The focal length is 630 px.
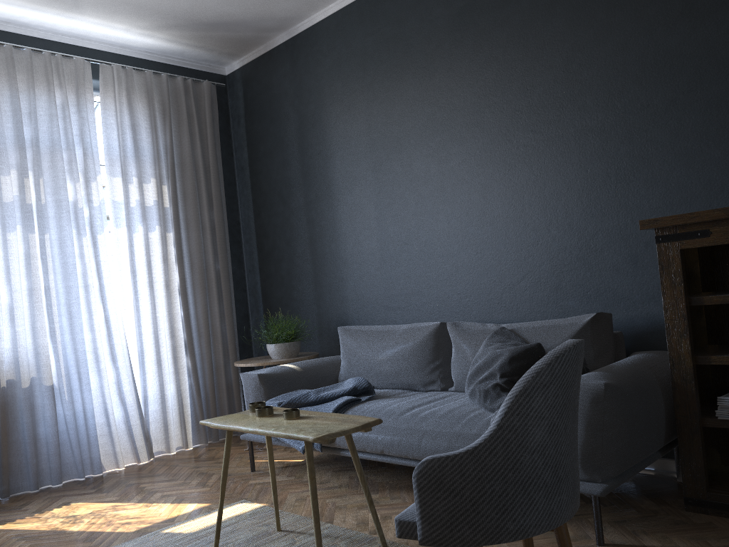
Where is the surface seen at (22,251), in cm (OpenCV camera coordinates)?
(-214, -20, 395)

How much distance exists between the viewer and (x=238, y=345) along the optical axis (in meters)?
5.19

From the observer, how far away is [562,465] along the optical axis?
5.24 ft

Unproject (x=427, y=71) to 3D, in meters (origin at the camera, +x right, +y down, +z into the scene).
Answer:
(0.38, -1.28, 3.82)

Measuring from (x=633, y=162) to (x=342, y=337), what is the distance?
6.44 ft

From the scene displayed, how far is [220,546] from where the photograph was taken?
2.62 m

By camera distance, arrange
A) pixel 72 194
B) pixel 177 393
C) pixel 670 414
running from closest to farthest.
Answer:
pixel 670 414 < pixel 72 194 < pixel 177 393

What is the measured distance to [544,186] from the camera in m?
3.32

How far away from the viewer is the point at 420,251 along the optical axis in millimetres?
3945

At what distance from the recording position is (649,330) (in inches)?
117

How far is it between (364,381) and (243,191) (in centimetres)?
246

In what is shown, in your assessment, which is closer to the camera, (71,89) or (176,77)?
(71,89)

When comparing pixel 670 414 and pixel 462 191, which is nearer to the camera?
pixel 670 414

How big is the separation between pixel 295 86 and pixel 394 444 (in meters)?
2.93

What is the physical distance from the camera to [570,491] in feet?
5.34

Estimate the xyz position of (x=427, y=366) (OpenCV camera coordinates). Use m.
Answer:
(0.35, 0.46, 3.50)

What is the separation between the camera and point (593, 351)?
2873mm

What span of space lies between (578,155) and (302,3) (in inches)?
88.9

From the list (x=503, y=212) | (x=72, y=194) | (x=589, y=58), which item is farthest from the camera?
(x=72, y=194)

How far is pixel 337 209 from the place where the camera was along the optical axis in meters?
4.46

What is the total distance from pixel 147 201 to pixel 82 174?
1.50 feet

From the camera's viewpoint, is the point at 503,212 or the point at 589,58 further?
the point at 503,212

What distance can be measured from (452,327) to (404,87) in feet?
5.21
